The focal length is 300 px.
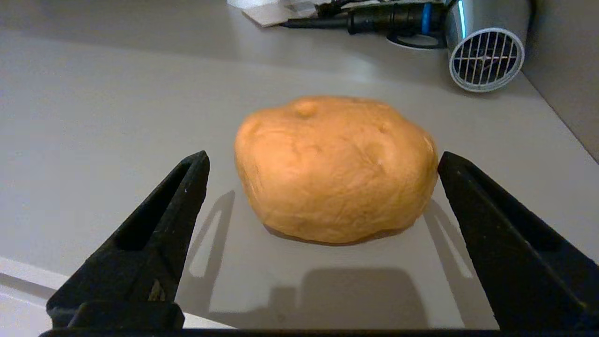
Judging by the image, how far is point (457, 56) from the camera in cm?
27.7

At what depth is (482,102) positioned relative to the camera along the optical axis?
275mm

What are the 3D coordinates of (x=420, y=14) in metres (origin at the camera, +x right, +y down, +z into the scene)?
(0.138, -0.177, 0.343)

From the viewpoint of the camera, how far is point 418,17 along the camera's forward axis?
1.131 feet

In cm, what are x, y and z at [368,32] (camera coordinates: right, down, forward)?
(8.6, -17.3, 38.1)

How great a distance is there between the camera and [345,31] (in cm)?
39.8

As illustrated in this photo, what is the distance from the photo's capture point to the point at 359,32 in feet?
1.272

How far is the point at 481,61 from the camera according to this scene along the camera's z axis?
0.924ft

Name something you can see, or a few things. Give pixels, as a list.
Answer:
- grey counter [93, 116]

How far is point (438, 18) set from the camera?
1.107 ft

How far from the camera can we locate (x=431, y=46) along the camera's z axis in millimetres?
354
